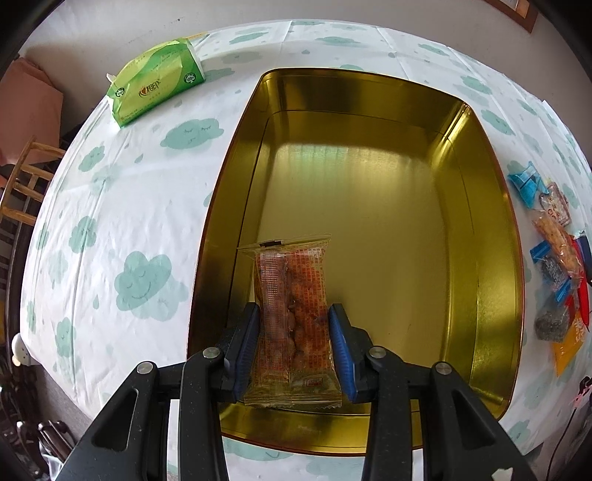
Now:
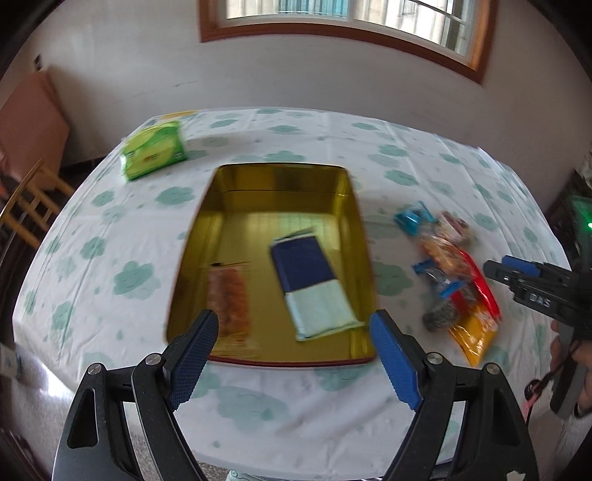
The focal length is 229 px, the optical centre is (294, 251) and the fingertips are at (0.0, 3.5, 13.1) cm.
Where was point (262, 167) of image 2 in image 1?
[331, 76]
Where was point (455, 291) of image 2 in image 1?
[569, 295]
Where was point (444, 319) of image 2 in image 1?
[560, 332]
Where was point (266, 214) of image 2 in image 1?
[338, 153]
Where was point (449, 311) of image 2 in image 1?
[565, 324]
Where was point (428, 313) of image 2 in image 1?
[544, 320]
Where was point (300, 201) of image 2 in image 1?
[386, 134]
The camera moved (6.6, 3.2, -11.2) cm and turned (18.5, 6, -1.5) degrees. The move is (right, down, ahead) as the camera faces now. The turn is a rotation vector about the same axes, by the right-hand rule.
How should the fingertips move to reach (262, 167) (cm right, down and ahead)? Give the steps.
Match in image 1: (331, 76)
Lens distortion: too large to triangulate
Estimated depth ≈ 28.4 cm
Right of the camera ≈ -4.2 cm
Down from the camera ≈ -11.1 cm
Offset = (right, down, depth) − fingertips = (-4.2, -11.1, 28.4) − (0.0, 3.5, 13.1) = (-4.2, -14.6, 15.3) cm
Would the fingertips close on that exact spot? no
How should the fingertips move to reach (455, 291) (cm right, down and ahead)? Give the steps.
Match in image 1: (569, 295)
Lens distortion: too large to triangulate
Estimated depth ≈ 19.9 cm
Right of the camera ≈ 17.3 cm
Down from the camera ≈ 4.3 cm
Offset = (right, down, depth) − fingertips = (17.3, 4.3, 19.9) − (0.0, 3.5, 13.1) = (17.3, 0.8, 6.8) cm
Would the fingertips close on that exact spot? no
